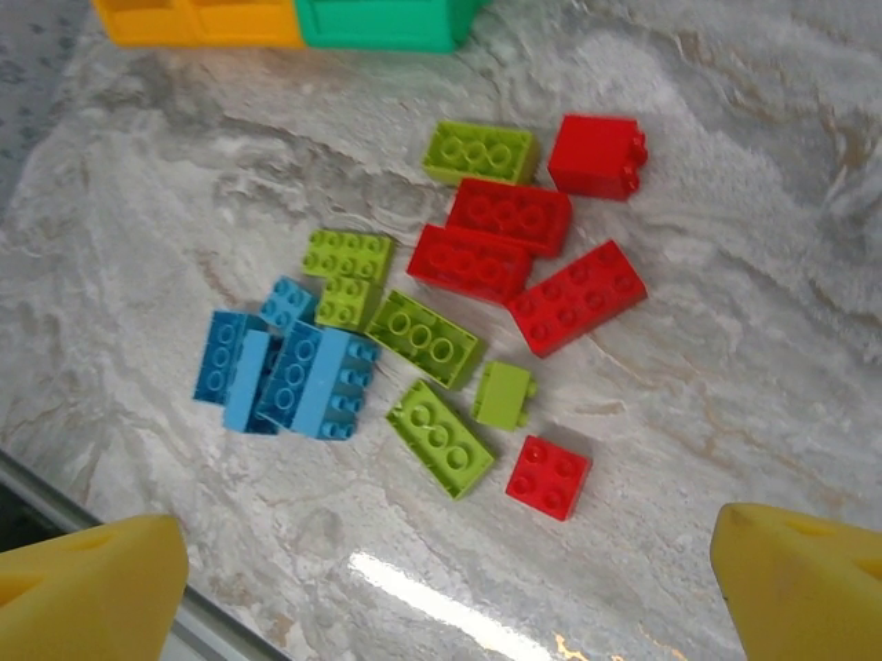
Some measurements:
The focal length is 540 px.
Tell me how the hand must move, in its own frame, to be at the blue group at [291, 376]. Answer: Left 9.4cm, down 9.6cm, forward 22.1cm
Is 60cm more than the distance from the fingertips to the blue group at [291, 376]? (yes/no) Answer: Yes
